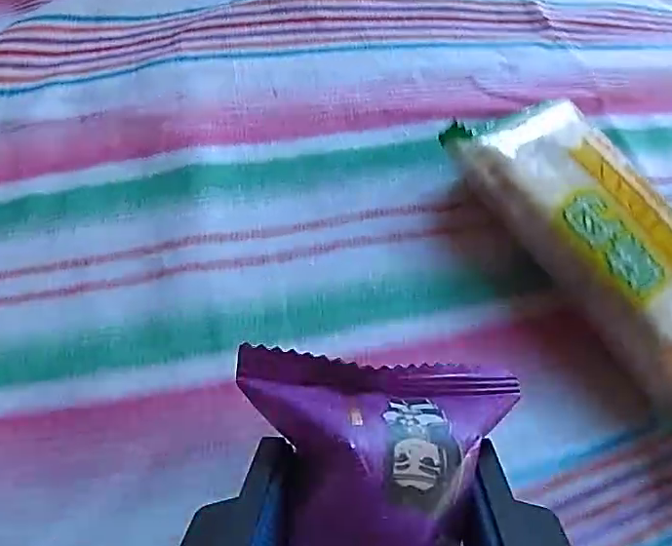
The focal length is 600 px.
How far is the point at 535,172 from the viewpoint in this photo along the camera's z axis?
155 mm

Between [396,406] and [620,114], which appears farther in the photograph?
[620,114]

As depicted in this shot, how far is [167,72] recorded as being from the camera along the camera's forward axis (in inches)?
7.16

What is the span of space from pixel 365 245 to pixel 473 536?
8.6cm

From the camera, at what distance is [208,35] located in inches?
7.57

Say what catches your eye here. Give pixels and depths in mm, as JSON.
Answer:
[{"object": "purple snack packet", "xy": [378, 474], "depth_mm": 92}, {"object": "striped tablecloth", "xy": [47, 201], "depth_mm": 153}, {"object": "cracker packet", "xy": [603, 250], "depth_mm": 143}]

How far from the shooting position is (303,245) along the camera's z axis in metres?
0.156

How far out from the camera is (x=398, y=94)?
0.619 feet

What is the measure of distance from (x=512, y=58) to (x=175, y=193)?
13.3 centimetres

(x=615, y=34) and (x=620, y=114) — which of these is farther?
(x=615, y=34)

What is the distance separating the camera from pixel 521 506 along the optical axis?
89 mm

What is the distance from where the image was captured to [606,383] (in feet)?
0.474

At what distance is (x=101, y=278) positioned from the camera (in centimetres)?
14.4

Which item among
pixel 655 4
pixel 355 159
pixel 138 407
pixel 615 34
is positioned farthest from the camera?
pixel 655 4

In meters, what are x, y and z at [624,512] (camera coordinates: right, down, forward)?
(0.070, 0.059, 0.127)

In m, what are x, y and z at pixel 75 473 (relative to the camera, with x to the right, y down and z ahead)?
(-0.058, 0.043, 0.118)

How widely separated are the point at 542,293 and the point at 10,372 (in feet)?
0.455

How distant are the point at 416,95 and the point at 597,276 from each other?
0.086 meters
